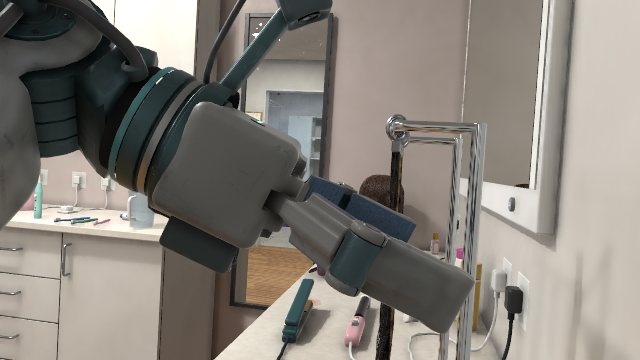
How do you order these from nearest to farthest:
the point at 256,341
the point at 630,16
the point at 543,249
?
1. the point at 630,16
2. the point at 543,249
3. the point at 256,341

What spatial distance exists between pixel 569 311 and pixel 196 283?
1.806 meters

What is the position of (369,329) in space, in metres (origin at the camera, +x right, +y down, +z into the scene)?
(0.109, 0.330, 1.053)

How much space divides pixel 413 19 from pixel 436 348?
1.586m

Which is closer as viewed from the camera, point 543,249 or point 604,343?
point 604,343

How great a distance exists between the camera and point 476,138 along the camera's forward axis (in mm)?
402

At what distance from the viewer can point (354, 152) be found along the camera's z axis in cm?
219.4

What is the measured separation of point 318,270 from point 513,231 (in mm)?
733

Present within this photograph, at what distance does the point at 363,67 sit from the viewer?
85.78 inches

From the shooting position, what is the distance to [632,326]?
1.340 feet

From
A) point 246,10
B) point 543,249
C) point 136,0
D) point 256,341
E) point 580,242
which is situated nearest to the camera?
point 580,242

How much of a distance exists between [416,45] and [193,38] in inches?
38.74

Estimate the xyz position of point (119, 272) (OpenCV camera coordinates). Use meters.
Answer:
(-0.781, 0.360, 1.857)

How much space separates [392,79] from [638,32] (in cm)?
175.0

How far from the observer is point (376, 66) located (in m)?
2.167

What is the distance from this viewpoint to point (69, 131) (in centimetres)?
22.9

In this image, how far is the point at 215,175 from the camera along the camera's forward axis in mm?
203

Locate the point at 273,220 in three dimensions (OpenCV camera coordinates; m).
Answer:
(-0.021, 0.018, 0.211)

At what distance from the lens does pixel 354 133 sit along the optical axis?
86.33 inches

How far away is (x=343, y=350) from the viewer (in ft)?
3.031

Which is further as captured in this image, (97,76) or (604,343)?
(604,343)

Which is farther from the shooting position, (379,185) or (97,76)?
(379,185)

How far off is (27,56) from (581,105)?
577mm
